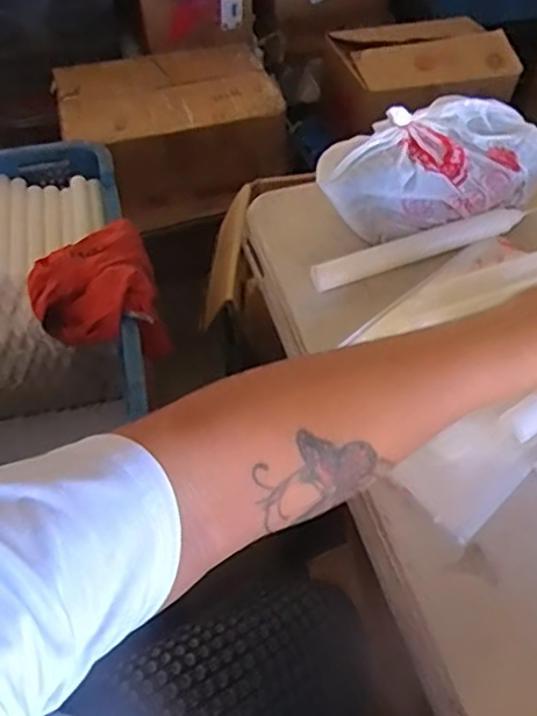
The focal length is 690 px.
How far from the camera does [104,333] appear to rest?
31.12 inches

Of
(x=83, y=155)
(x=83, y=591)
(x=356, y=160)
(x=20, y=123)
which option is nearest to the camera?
(x=83, y=591)

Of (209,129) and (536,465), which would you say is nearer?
(536,465)

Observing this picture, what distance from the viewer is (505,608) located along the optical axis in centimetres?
43.7

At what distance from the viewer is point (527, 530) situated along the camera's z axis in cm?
46.1

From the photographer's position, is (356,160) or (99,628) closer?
(99,628)

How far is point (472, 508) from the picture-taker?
1.527ft

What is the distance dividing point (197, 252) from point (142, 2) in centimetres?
65.5

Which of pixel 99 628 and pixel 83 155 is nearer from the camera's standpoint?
pixel 99 628

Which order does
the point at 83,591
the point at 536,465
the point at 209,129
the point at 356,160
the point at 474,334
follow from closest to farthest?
the point at 83,591
the point at 474,334
the point at 536,465
the point at 356,160
the point at 209,129

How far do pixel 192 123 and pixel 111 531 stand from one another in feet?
3.762

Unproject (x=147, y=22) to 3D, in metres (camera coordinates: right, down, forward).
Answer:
(-0.295, -0.817, 1.602)

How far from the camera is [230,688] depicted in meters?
0.554

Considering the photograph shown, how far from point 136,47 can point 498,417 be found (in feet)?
4.852

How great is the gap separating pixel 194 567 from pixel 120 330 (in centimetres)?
44.9

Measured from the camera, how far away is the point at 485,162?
1.955 feet

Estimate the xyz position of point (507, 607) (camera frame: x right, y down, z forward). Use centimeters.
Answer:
(14.3, 14.9, 43.7)

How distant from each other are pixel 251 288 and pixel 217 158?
588mm

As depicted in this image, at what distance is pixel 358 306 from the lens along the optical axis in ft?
1.904

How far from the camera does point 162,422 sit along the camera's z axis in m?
0.366

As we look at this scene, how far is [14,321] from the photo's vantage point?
86.8cm

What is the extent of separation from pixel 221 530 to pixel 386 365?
0.415ft

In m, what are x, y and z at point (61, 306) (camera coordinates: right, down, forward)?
(-0.247, -0.062, 0.802)
